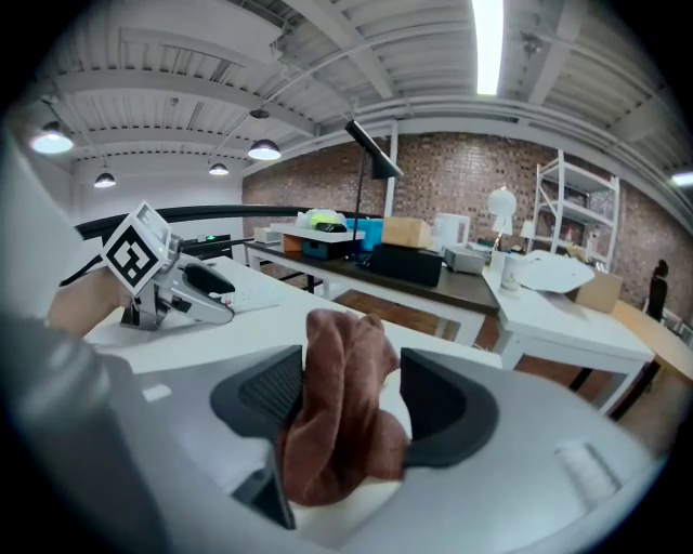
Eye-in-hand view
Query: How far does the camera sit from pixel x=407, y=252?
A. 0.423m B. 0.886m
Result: A. 0.423m
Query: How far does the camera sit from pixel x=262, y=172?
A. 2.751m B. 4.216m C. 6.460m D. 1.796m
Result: B. 4.216m
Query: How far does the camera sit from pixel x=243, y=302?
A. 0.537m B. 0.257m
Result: B. 0.257m
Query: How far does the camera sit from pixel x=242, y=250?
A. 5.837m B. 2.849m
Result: A. 5.837m
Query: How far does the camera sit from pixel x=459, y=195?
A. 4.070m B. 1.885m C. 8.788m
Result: B. 1.885m
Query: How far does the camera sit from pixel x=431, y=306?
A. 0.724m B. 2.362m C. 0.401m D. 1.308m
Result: C. 0.401m
